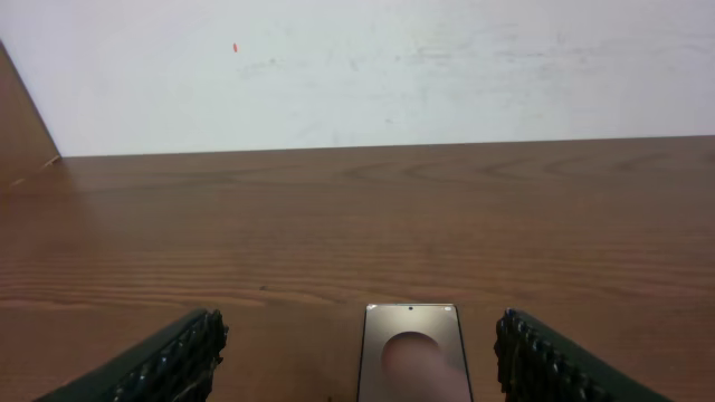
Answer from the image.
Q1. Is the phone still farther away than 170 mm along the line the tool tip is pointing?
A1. No.

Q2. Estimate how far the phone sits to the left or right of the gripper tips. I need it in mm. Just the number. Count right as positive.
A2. 39

